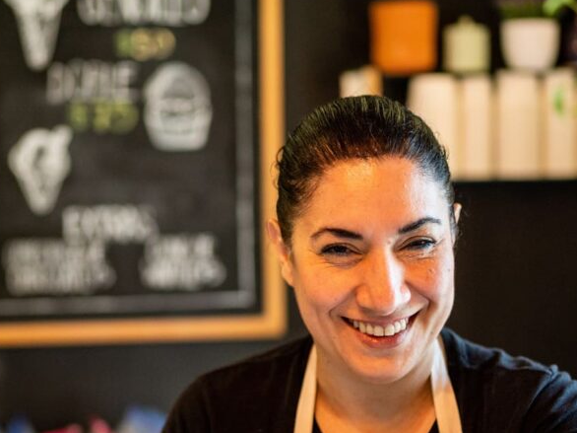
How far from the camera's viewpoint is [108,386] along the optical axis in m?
3.37

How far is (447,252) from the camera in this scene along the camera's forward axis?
5.30 ft

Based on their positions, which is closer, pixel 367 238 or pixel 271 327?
pixel 367 238

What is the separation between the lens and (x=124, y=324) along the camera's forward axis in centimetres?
334

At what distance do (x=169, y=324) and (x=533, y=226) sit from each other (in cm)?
106

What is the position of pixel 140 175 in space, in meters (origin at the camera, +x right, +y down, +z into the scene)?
(-0.40, -0.11, 3.33)

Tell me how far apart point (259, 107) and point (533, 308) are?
0.97 meters

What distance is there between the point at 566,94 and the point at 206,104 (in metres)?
0.95

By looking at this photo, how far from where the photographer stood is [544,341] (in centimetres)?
356

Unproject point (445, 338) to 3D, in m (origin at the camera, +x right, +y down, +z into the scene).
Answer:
(0.22, 0.17, 1.75)

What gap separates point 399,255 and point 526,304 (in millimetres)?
2048

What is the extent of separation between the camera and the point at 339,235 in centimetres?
160

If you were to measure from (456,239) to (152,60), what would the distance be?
1766mm

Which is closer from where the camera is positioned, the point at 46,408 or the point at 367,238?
the point at 367,238

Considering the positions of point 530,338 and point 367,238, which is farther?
point 530,338

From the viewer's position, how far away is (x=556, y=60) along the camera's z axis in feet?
11.3

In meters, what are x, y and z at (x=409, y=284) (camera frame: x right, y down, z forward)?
(0.15, 0.09, 1.57)

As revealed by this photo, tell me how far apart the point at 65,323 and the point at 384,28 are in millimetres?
1146

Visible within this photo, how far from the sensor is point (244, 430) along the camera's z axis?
1712 millimetres

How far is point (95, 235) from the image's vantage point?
131 inches

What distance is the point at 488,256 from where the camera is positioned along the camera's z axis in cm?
353
